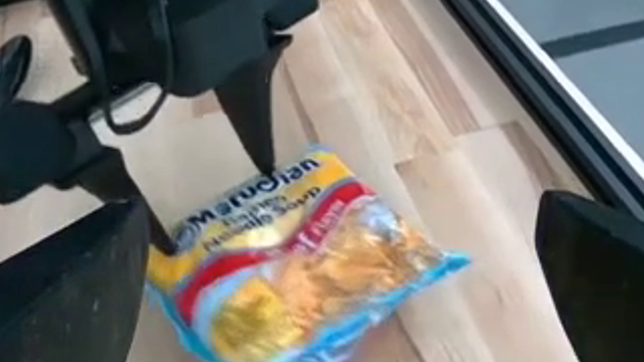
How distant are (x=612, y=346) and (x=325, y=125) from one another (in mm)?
338

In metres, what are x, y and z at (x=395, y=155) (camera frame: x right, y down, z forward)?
(0.045, -0.016, 0.409)

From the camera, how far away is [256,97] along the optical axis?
13.33 inches

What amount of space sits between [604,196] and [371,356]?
161 millimetres

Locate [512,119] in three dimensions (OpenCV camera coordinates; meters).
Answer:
(0.121, -0.040, 0.422)

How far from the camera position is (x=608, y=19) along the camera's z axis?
72.65 inches

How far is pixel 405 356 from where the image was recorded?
1.064 ft

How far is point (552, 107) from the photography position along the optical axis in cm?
41.0

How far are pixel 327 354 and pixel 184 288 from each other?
2.98 inches

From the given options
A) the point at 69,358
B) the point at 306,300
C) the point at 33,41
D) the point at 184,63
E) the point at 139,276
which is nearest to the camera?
the point at 69,358

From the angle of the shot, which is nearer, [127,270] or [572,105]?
[127,270]

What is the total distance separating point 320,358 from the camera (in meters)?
0.298

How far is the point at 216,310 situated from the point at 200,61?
0.394ft

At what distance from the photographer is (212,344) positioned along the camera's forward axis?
0.303m

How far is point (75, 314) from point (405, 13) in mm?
460

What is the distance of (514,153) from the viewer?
405 millimetres

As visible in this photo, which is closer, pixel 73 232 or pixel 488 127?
pixel 73 232

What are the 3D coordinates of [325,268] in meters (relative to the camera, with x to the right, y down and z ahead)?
(0.001, 0.041, 0.317)

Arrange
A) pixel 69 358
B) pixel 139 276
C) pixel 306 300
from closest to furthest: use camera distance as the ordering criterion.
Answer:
pixel 69 358, pixel 139 276, pixel 306 300

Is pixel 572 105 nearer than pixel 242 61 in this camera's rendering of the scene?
No

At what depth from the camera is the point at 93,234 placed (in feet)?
0.294

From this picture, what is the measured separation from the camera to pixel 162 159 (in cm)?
41.8

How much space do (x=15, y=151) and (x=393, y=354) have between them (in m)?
0.195
